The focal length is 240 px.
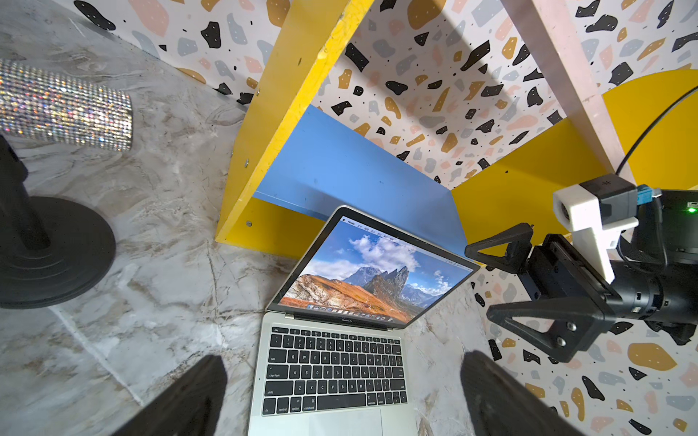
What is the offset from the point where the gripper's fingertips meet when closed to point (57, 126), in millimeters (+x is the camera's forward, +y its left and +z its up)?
(49, 169, 107)

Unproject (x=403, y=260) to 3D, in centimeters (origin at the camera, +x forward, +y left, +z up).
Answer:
(33.8, -8.2, -4.4)

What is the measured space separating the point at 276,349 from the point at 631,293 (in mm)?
396

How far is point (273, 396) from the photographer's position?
324mm

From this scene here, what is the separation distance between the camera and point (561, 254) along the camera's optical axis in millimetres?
259

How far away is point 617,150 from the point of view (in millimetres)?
257

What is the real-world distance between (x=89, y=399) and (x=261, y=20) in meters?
0.524

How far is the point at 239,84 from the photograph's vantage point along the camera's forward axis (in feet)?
1.627

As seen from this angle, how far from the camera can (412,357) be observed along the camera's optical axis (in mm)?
507

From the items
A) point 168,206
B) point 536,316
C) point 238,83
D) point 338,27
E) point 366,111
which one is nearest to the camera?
point 338,27

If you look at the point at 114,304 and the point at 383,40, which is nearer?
the point at 114,304

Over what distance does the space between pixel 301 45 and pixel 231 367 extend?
349 mm

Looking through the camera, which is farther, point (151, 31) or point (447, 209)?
point (447, 209)

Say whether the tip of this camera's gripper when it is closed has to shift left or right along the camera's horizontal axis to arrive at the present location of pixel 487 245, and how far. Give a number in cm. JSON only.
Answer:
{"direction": "right", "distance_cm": 17.6}

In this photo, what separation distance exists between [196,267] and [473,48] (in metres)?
0.601

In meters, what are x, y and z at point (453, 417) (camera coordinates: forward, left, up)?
(0.507, -0.227, -0.370)

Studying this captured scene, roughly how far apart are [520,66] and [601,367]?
0.671 m

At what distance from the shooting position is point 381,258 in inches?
12.84

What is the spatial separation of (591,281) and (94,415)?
47.9cm

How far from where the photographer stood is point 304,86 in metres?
0.181

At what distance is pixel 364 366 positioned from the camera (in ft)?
1.400

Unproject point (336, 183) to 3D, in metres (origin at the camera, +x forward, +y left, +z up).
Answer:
(0.365, 0.012, 0.060)

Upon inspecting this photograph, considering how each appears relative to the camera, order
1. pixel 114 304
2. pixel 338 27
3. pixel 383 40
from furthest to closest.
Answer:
1. pixel 383 40
2. pixel 114 304
3. pixel 338 27

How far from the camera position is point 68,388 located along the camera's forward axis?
0.232 m

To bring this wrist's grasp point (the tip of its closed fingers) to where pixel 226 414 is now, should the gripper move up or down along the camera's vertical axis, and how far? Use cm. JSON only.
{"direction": "down", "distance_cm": 15.9}

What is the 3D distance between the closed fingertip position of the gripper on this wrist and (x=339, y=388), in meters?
0.342

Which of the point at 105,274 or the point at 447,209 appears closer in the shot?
the point at 105,274
